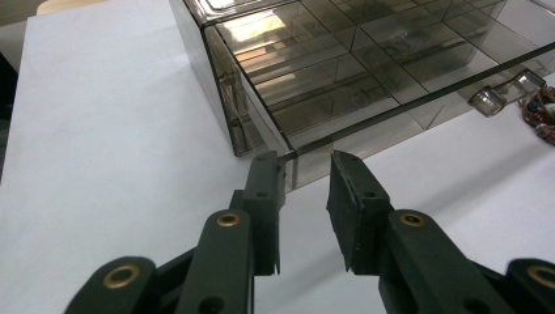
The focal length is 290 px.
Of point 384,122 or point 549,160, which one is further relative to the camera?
point 549,160

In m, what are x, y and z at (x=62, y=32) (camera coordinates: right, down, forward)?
(-0.241, -0.140, 0.315)

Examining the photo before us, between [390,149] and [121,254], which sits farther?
[390,149]

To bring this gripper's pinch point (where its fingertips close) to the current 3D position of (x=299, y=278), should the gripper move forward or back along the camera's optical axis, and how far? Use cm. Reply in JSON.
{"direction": "forward", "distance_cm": 5.3}

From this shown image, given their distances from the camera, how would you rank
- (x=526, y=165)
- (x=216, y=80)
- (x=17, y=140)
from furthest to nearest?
(x=17, y=140) > (x=526, y=165) > (x=216, y=80)

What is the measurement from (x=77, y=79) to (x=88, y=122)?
2.50 inches

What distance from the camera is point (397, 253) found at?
0.064 m

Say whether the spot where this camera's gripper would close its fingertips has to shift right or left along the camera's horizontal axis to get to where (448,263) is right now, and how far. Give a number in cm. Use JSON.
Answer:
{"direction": "right", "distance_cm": 2.4}

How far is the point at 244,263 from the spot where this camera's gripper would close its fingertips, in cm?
6.0

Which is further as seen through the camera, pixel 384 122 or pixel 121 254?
pixel 121 254

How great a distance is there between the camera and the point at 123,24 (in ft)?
1.058

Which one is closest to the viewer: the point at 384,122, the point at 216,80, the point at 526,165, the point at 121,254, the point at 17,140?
the point at 384,122

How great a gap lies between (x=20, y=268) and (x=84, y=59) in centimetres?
20.7

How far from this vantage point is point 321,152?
0.283 feet

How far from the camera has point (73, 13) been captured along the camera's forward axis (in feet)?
1.113

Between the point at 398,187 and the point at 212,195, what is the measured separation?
0.129 m

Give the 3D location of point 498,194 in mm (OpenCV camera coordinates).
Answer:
(150, 25, 192)

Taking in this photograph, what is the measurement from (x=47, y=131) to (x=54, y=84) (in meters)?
0.061

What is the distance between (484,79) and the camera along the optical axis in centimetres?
10.0

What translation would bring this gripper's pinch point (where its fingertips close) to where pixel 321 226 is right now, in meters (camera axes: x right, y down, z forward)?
(0.018, 0.037, 0.069)

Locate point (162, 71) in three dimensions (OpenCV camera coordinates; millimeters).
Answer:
(-111, -83, 273)

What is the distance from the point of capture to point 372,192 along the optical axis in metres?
0.075

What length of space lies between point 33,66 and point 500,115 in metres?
0.433

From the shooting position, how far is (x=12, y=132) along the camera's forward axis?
0.232 metres

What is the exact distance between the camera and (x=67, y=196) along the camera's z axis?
0.198m

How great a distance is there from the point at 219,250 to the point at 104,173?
0.616 feet

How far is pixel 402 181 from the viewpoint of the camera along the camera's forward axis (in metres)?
0.199
